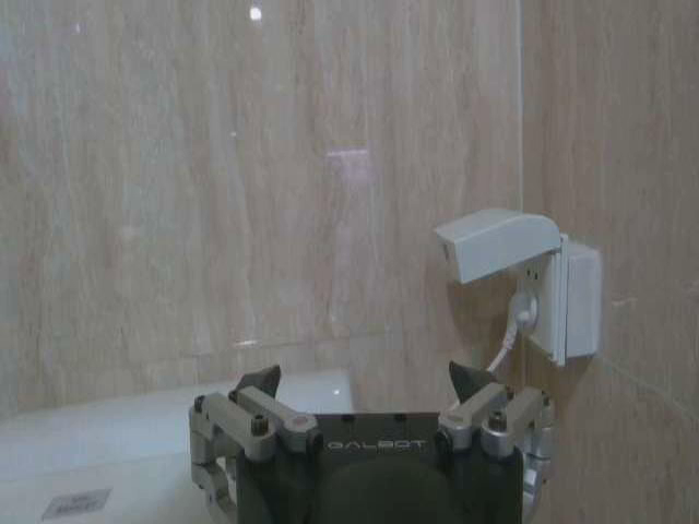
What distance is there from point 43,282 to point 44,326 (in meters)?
0.04

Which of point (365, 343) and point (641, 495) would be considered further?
point (365, 343)

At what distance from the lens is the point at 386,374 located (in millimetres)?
456

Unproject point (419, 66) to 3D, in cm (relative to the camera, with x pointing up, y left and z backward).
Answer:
(18.2, -8.1, -42.5)

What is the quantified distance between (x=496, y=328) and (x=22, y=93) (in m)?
0.60

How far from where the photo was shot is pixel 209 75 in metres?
0.41

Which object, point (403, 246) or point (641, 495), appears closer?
point (641, 495)

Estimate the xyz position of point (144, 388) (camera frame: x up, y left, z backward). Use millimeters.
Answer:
(-115, 266, -448)

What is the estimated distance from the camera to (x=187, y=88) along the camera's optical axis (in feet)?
1.35

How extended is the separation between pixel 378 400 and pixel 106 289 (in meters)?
0.35

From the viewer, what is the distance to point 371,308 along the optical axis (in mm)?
449

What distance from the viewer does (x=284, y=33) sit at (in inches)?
16.24

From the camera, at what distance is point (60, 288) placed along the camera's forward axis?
0.43m

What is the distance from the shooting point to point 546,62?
1.274 ft

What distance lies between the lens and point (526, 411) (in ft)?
0.45

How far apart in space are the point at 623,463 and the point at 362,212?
32.9 centimetres

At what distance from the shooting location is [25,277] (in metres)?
0.42

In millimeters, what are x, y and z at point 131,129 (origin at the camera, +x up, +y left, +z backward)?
(122, 261, -413)

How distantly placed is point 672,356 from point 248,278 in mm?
419

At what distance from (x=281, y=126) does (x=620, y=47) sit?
33.9 cm

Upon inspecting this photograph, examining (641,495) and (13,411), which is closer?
(641,495)
